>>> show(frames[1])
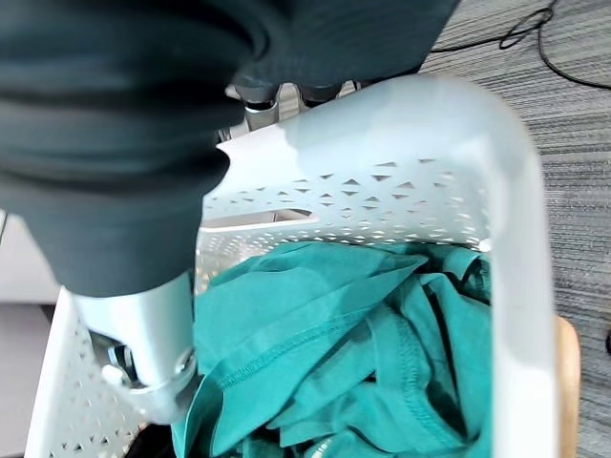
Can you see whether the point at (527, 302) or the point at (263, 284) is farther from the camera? The point at (263, 284).
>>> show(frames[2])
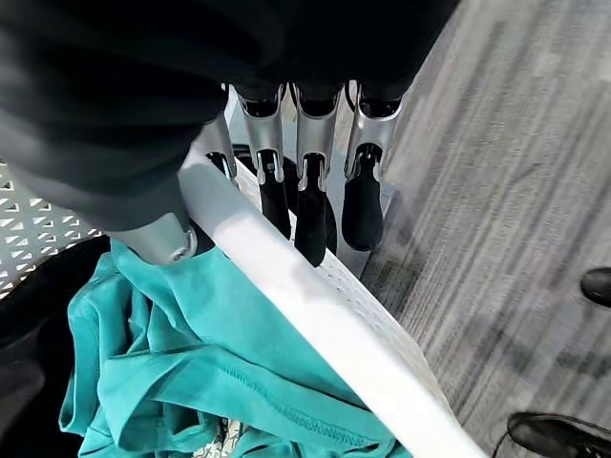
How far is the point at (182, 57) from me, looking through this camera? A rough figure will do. About 0.05 m.
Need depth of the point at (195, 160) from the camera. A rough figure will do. About 0.10 m.
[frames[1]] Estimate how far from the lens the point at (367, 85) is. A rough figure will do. About 0.09 m.
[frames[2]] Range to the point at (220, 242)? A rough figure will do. About 0.10 m.
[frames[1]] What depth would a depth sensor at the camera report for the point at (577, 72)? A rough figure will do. About 0.52 m.
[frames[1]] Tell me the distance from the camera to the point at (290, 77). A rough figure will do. About 0.08 m.
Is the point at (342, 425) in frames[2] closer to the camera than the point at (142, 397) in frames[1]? No.
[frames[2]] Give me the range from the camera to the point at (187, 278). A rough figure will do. About 0.15 m.
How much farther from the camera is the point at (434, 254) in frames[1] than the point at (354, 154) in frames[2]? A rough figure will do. 0.04 m.
